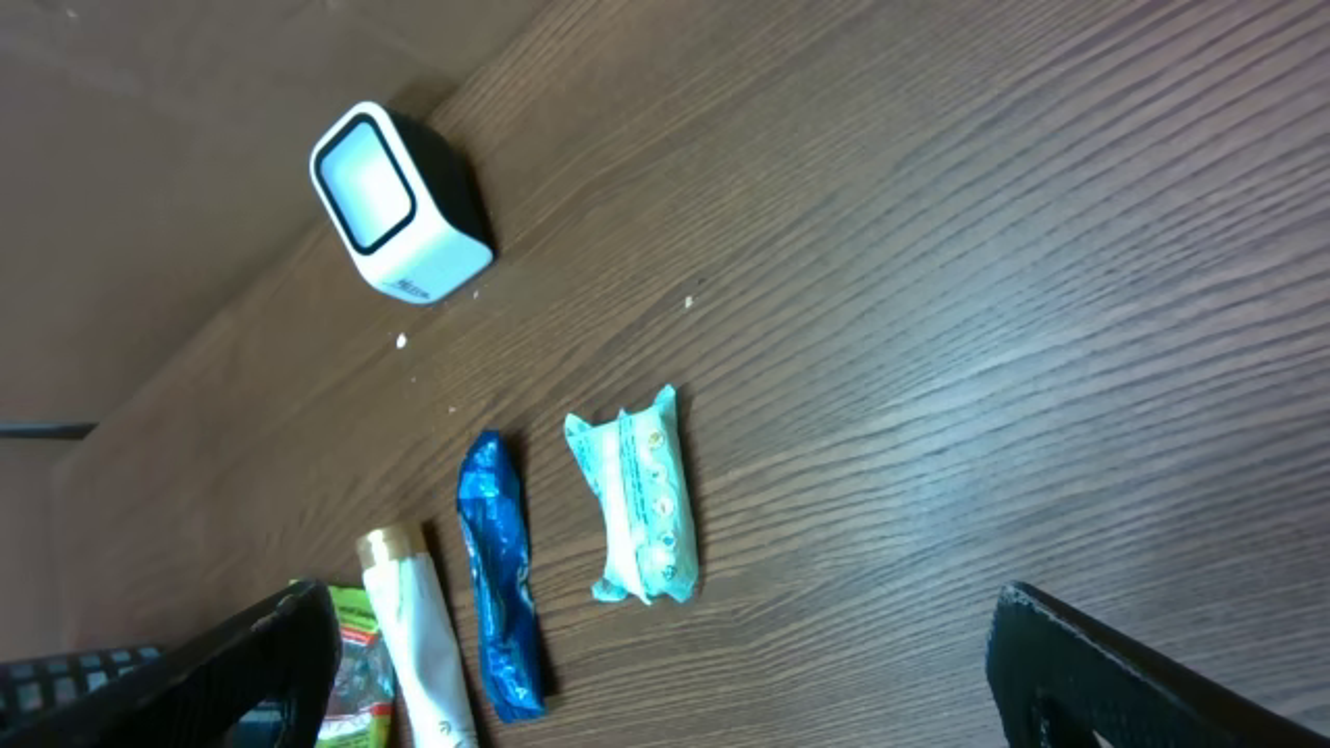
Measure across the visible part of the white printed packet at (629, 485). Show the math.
Real span ~ 10.8 cm
Edge pixels: (620, 413), (646, 604)
Span in pixels = sqrt((646 - 620)**2 + (604 - 413)**2) = 193 px
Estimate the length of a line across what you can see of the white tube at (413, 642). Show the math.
Real span ~ 4.4 cm
Edge pixels: (389, 650), (452, 630)
Span in pixels = sqrt((452 - 389)**2 + (650 - 630)**2) = 66 px
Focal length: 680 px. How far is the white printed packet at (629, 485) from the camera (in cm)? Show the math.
Distance = focal length * real span / span in pixels = 680 * 10.8 / 193 = 38.1 cm
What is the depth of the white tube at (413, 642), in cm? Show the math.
Distance = focal length * real span / span in pixels = 680 * 4.4 / 66 = 45.3 cm
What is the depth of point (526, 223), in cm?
49.5
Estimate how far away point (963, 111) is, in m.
0.341
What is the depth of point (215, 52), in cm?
46.5
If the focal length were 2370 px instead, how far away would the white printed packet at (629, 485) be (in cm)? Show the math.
Distance = focal length * real span / span in pixels = 2370 * 10.8 / 193 = 132.6 cm
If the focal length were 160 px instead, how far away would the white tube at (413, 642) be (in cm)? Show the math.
Distance = focal length * real span / span in pixels = 160 * 4.4 / 66 = 10.7 cm
